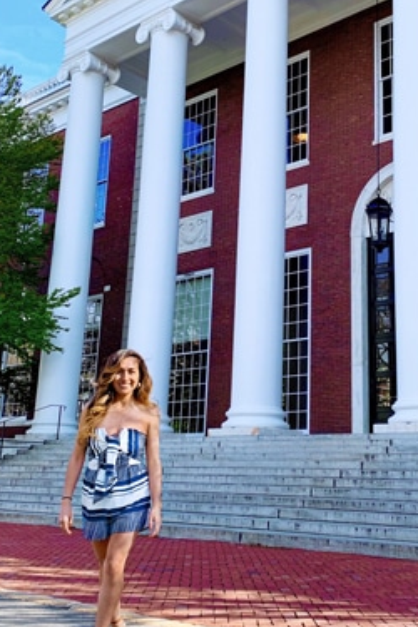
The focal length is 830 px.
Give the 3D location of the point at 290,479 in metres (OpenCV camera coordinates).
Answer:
(1.15, 2.32, 11.79)

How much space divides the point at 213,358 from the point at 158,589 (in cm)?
1507

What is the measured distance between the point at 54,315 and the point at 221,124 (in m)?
7.41

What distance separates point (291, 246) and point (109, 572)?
16.8 m

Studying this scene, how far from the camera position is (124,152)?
26.4 meters

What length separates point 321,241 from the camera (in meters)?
19.9

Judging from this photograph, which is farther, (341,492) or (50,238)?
(50,238)

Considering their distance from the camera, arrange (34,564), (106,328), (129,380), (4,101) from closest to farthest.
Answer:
1. (129,380)
2. (34,564)
3. (4,101)
4. (106,328)

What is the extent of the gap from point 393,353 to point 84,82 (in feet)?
35.7

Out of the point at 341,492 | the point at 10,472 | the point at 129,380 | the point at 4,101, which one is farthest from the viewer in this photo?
the point at 4,101

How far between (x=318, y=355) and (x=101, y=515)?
51.2 feet

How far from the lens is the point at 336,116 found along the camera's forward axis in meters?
20.1

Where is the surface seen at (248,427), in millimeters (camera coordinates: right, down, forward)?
(719, 2053, 15173)

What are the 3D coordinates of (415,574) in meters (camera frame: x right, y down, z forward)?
(1.89, 2.37, 7.63)

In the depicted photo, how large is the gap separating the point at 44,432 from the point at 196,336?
5.17m

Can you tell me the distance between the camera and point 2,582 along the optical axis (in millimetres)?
7345

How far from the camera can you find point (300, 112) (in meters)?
21.2

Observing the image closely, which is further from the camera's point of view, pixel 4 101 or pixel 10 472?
pixel 4 101

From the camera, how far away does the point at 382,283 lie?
18880mm

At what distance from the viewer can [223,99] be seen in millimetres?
23434

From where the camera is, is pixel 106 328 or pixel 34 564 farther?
pixel 106 328

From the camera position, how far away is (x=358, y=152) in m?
19.5

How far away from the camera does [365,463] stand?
37.9ft
